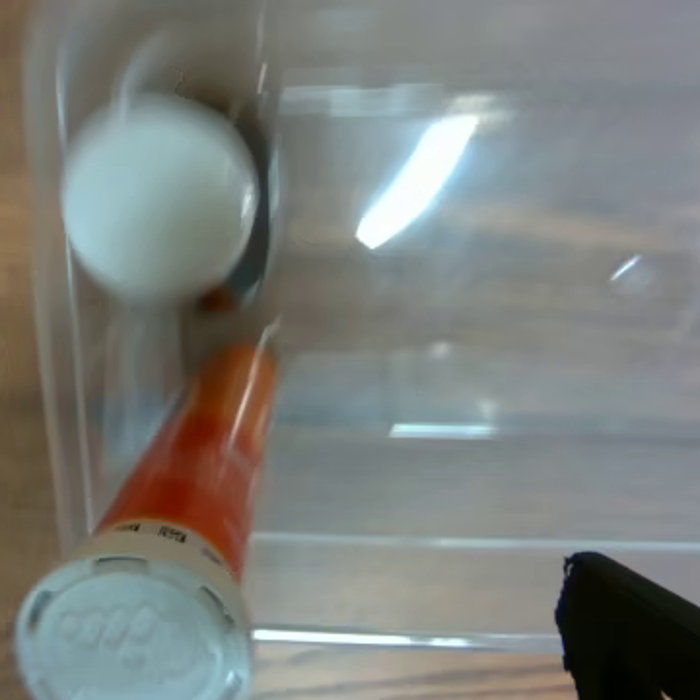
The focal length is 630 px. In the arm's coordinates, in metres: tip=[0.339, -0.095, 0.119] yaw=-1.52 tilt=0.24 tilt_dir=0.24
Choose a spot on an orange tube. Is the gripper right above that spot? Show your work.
Orange tube: at (191, 487)
Spot straight below the gripper: (250, 575)
Gap right in the image: about -0.012 m
Gap up in the image: about 0.006 m
Image right, in the arm's axes = (cos(yaw), sin(yaw)) = (cos(-1.52), sin(-1.52)) = (0.051, -0.999)
Image up, in the arm's axes = (-sin(yaw), cos(yaw)) = (0.999, 0.051)
Move = gap right * image right + gap up * image up = -0.012 * (0.051, -0.999) + 0.006 * (0.999, 0.051) = (0.005, 0.012) m
Target = tip + move = (0.339, -0.095) + (0.005, 0.012) = (0.344, -0.083) m
Length of the move = sqrt(0.005^2 + 0.012^2) = 0.013 m
Lined up (within 0.02 m)? 0.013 < 0.02, so yes
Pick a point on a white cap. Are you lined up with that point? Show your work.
White cap: at (131, 625)
Spot straight below the gripper: (250, 575)
Gap right in the image: about -0.015 m
Gap up in the image: about 0.000 m
Image right, in the arm's axes = (cos(yaw), sin(yaw)) = (cos(-1.52), sin(-1.52)) = (0.051, -0.999)
Image up, in the arm's axes = (-sin(yaw), cos(yaw)) = (0.999, 0.051)
Move = gap right * image right + gap up * image up = -0.015 * (0.051, -0.999) + 0.000 * (0.999, 0.051) = (-0.001, 0.015) m
Target = tip + move = (0.339, -0.095) + (-0.001, 0.015) = (0.338, -0.080) m
Length of the move = sqrt((-0.001)^2 + 0.015^2) = 0.015 m
Lined up (within 0.02 m)? 0.015 < 0.02, so yes
